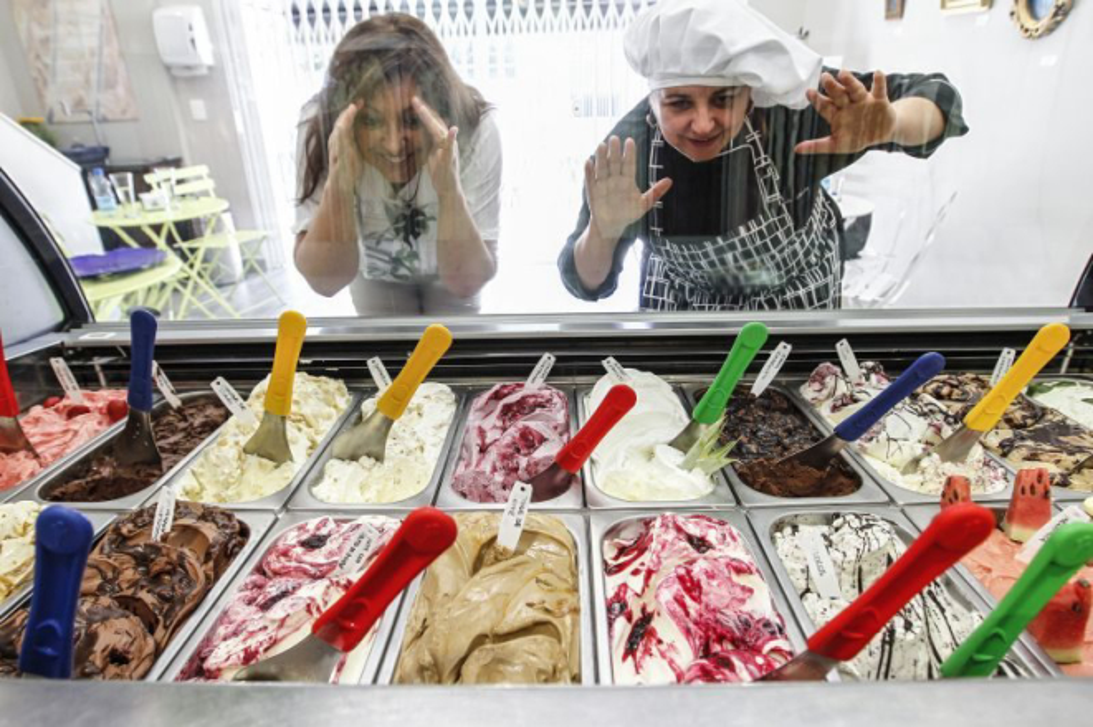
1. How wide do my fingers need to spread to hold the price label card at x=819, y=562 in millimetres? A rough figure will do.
21 mm
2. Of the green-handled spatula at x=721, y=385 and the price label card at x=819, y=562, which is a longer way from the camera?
The green-handled spatula
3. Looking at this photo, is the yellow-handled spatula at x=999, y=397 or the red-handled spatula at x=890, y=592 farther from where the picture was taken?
The yellow-handled spatula
